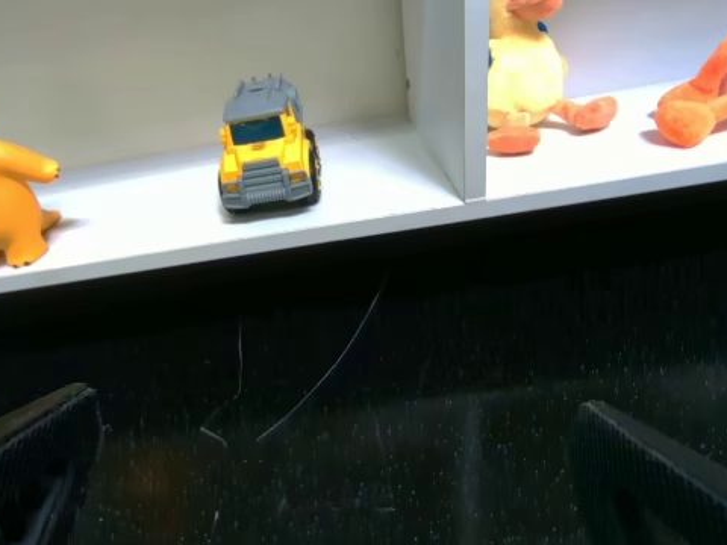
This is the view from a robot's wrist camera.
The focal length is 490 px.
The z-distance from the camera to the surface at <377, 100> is 43.9 cm.
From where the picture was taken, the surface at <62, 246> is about 31.2 cm away.
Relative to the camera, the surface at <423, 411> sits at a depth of 28.9 cm.
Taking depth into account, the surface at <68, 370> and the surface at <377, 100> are 33.9 cm apart.
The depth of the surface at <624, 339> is 32.1 cm.
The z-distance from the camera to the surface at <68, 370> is 34.9 cm.
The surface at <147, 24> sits 38.4 cm from the camera.
